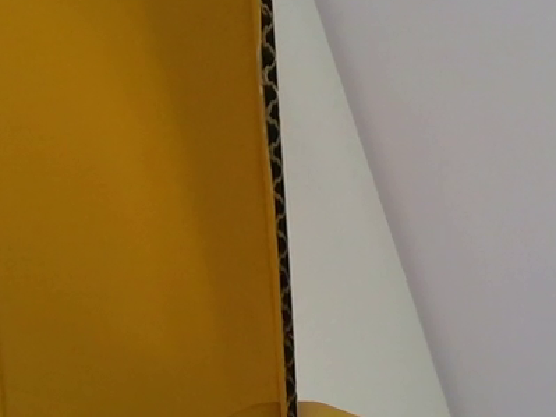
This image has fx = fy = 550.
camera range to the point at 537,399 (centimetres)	47.7
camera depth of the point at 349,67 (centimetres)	50.7
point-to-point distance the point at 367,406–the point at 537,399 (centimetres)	17.9
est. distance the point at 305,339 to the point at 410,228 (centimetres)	19.5
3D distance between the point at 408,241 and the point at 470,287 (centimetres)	6.9
